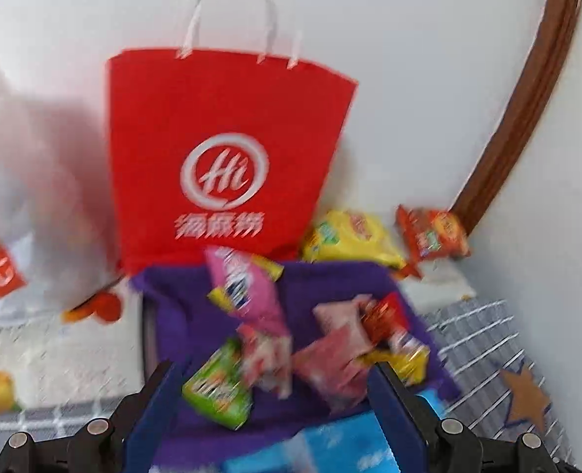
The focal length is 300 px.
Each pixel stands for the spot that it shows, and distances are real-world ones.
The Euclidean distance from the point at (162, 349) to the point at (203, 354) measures four centimetres.
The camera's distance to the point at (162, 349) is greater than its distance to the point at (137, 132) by five centimetres.
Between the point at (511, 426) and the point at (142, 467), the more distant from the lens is the point at (511, 426).
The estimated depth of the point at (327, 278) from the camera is forty-one centimetres.
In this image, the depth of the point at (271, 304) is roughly thirty-two centimetres.
